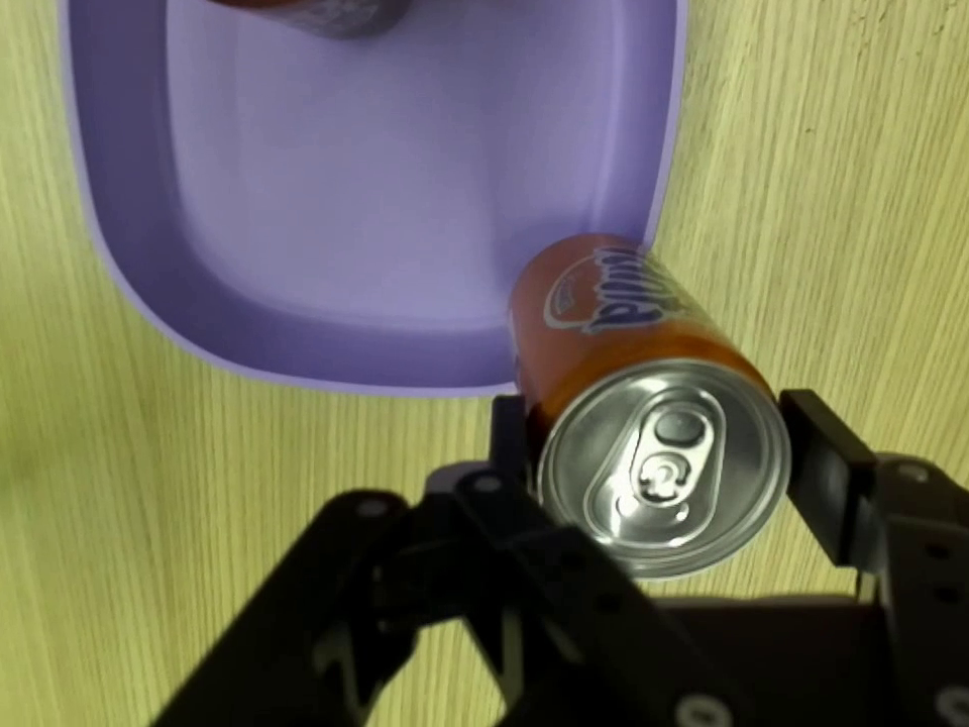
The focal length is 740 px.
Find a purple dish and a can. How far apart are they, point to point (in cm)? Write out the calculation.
Purple dish: pixel (335, 183), depth ≈ 26.1 cm
Can: pixel (654, 417), depth ≈ 15.3 cm
Gap across the image ≈ 11.9 cm
Depth gap = 26.1 - 15.3 = 10.8 cm
Straight-line distance = sqrt(gap across the image^2 + depth gap^2) = sqrt(11.9^2 + 10.8^2) = 16.1 cm
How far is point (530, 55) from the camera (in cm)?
24.8
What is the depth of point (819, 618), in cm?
9.6
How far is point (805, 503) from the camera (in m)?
0.152
